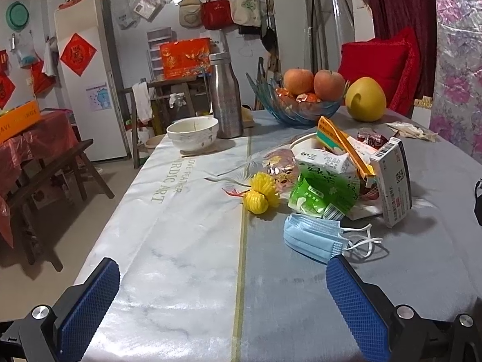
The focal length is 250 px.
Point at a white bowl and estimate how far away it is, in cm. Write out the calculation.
Position in the image: (190, 133)
Endpoints: (168, 136), (217, 132)
Span in the image = √((217 - 168)² + (136 - 132)²) = 49 px
True span ≈ 10.5 cm
Distance = focal length × true span / span in the image = 250 × 10.5 / 49 = 53.6 cm
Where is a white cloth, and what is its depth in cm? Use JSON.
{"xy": [140, 90], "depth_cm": 197.7}
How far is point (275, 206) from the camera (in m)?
0.338
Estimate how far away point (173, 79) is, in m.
1.995
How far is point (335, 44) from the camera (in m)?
2.053
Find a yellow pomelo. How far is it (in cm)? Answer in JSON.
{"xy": [365, 96], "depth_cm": 58.3}
